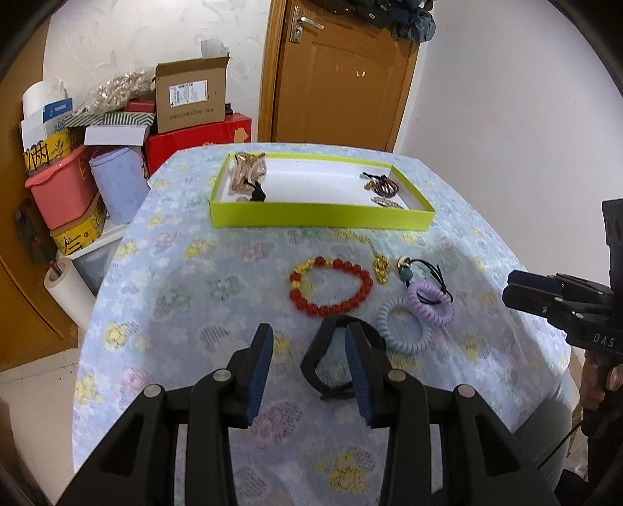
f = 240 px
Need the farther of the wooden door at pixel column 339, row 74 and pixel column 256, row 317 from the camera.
wooden door at pixel column 339, row 74
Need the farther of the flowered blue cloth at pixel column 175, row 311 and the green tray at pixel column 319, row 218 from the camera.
green tray
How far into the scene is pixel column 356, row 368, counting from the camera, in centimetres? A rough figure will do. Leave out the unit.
9
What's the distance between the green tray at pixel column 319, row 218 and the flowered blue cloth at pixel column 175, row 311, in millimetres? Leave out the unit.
175
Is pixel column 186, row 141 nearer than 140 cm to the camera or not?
Yes.
